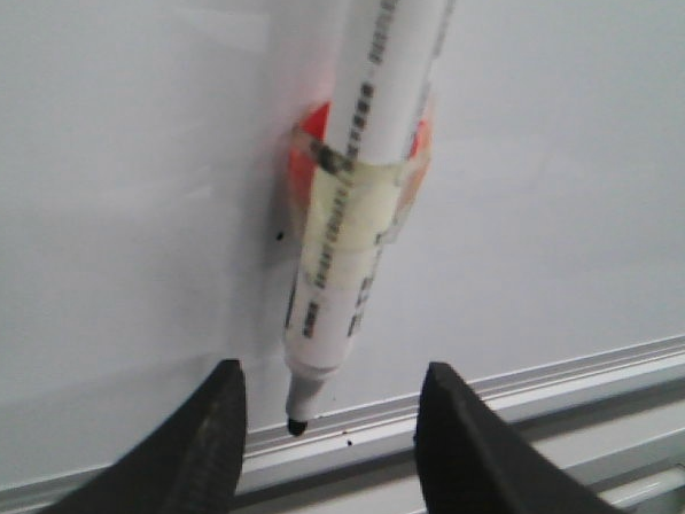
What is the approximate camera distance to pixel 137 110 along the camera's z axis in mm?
100

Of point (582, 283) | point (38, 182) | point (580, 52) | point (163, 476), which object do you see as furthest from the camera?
point (582, 283)

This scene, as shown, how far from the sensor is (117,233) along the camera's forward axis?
111mm

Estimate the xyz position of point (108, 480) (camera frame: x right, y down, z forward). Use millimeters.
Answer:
(-29, 27, 71)

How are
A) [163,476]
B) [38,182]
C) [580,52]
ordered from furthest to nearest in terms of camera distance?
1. [580,52]
2. [38,182]
3. [163,476]

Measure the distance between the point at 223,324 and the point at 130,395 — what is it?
1.09 inches

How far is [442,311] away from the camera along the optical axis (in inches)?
6.21

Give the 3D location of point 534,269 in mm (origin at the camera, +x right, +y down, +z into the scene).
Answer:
(54, 3, 162)

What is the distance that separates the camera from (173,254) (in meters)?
0.118

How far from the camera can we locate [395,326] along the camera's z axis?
6.07 inches

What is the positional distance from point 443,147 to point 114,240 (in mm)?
73

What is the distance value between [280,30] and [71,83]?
0.120ft

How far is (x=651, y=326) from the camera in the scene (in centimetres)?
20.2

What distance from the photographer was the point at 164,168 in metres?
0.107

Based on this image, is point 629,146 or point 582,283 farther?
point 582,283

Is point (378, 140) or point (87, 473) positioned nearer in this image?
point (378, 140)

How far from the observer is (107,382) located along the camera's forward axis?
0.428 ft

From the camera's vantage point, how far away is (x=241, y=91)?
10.4 centimetres

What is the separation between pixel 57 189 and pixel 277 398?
0.079 m

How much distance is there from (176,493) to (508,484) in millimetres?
42

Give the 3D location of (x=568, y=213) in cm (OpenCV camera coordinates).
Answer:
(6.1, -1.2, 15.4)

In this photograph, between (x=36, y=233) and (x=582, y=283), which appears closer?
(x=36, y=233)

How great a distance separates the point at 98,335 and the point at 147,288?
0.050 ft
